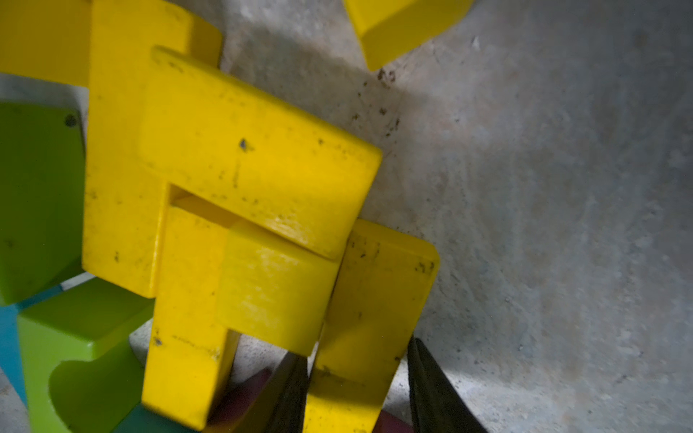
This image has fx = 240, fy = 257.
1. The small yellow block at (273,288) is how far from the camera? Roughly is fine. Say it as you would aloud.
Seven centimetres
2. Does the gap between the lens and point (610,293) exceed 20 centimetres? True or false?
False
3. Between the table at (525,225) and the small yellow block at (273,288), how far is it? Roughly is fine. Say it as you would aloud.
Nine centimetres
